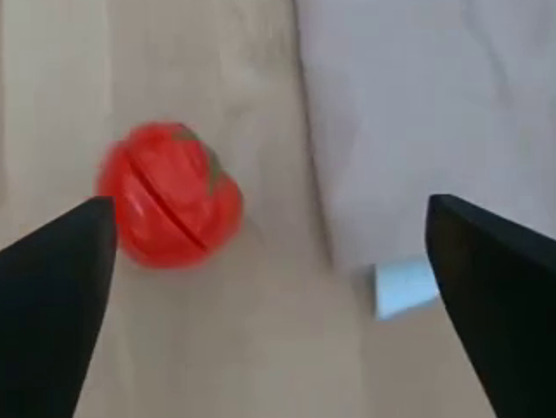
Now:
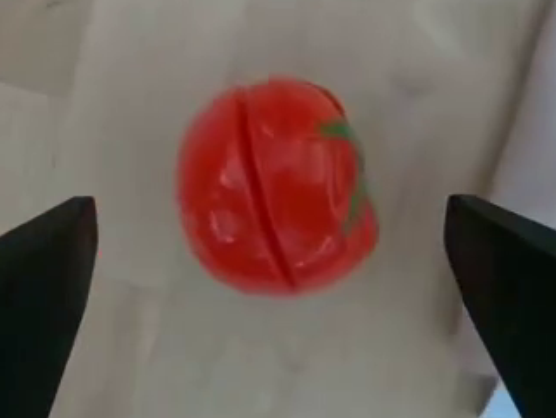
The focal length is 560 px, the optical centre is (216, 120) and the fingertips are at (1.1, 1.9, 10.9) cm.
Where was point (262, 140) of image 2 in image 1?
[145, 163]
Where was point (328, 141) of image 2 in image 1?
[183, 143]
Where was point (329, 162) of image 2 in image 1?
[187, 154]
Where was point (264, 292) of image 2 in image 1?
[186, 264]
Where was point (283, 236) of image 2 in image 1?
[182, 216]
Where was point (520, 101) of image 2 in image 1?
[306, 94]
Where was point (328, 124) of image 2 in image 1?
[182, 136]
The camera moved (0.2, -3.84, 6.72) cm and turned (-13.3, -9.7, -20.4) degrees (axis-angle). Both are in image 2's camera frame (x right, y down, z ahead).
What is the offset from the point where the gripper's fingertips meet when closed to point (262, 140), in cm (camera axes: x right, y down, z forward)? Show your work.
Match in image 1: (145, 163)
Lens distortion: small
With the camera's turn undone = (145, 163) rotated by (13.3, 9.7, 20.4) degrees = (251, 24)
Shift in y = 24 - 140 = -116 px
Pixels from centre = 24 - 120 = -96 px
Depth = (focal length * move down - pixels from centre * move ahead) / shift = (560 * (-3.84) - (-96) * 6.72) / (-116) = (-2150.4 - (-645.12)) / (-116) = -1505.28 / (-116) = 13.0 cm
Right of the camera = (x - centre x) * depth / focal length = (262 - 216) * 13.0 / 560 = 1.1 cm
Down from the camera = (y - centre y) * depth / focal length = (140 - 120) * 13.0 / 560 = 0.5 cm
From the fingertips = (right, down, depth) - fingertips = (1.1, 0.5, 13.0) - (1.1, 1.9, 10.9) = (0.0, -1.4, 2.1) cm
Is that point where the fingertips would close? no
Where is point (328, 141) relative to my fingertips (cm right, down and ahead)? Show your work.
Match in image 1: (183, 143)
Lens distortion: small
With the camera's turn undone = (183, 143) rotated by (13.3, 9.7, 20.4) degrees = (294, 18)
Shift in y = 18 - 141 = -123 px
Pixels from centre = 18 - 120 = -102 px
Depth = (focal length * move down - pixels from centre * move ahead) / shift = (560 * (-3.84) - (-102) * 6.72) / (-123) = (-2150.4 - (-685.44)) / (-123) = -1464.96 / (-123) = 11.9 cm
Right of the camera = (x - centre x) * depth / focal length = (328 - 216) * 11.9 / 560 = 2.4 cm
Down from the camera = (y - centre y) * depth / focal length = (141 - 120) * 11.9 / 560 = 0.4 cm
From the fingertips = (right, down, depth) - fingertips = (2.4, 0.4, 11.9) - (1.1, 1.9, 10.9) = (1.3, -1.5, 1.0) cm
Is that point where the fingertips would close? maybe
